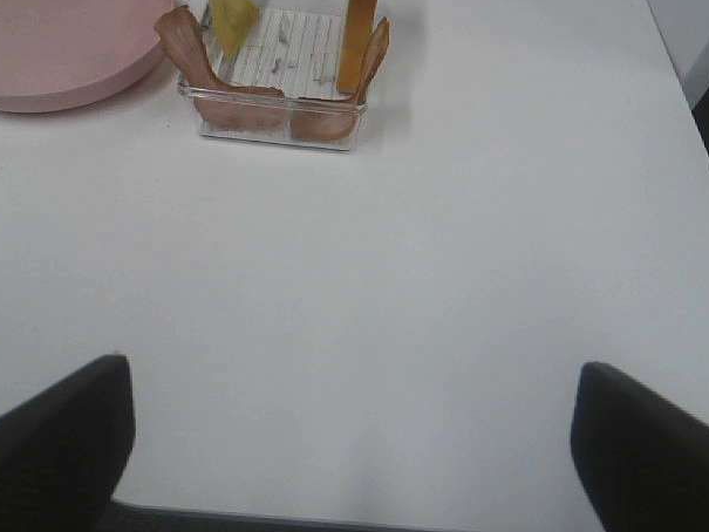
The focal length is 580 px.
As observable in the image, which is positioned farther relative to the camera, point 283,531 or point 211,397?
point 211,397

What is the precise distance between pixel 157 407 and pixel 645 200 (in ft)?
1.199

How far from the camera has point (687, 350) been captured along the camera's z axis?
37.1 centimetres

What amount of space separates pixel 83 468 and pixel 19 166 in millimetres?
376

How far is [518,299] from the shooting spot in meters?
0.382

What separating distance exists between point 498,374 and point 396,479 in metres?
0.088

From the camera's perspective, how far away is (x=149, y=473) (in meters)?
0.307

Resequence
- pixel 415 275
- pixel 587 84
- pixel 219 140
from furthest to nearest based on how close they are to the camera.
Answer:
pixel 587 84 > pixel 219 140 > pixel 415 275

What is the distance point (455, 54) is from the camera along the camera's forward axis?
0.514 m

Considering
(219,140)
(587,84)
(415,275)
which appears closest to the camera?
(415,275)

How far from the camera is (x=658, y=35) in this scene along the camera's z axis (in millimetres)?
552

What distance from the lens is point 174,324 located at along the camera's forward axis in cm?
35.4

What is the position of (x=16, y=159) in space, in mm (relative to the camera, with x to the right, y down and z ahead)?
(-235, -74, 413)

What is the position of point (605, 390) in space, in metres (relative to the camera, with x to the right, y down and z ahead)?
(0.046, 0.023, 0.109)

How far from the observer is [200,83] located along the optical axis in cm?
41.5

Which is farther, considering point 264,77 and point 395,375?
point 264,77

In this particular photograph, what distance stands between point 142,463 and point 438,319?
0.186 m

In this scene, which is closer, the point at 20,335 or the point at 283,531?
the point at 283,531

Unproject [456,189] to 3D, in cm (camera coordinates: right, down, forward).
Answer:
(7.5, -5.7, 43.0)

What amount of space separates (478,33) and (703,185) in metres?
0.231

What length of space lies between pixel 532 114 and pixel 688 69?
0.511ft

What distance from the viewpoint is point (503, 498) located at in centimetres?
31.4

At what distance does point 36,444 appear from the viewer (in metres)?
0.086
